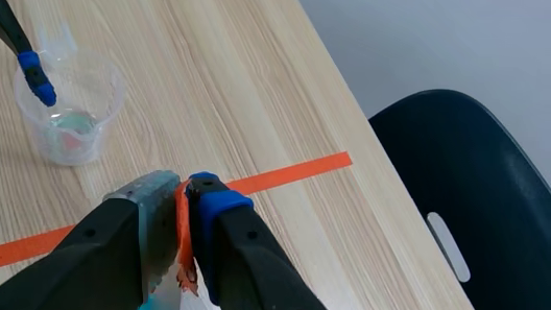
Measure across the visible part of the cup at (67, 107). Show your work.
Real size ≈ 8.4 cm
Endpoints: (19, 109), (121, 106)
Size in the image = sqrt((121 - 19)^2 + (109 - 106)^2) = 102 px
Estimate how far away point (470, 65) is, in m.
0.941
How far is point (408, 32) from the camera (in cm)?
94.8
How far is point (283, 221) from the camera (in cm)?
46.7
